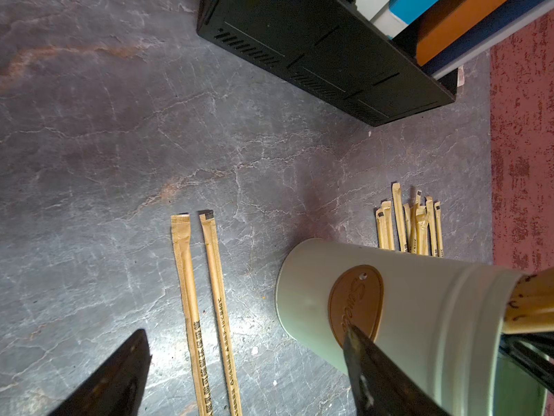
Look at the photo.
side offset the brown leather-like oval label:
8.0 cm right
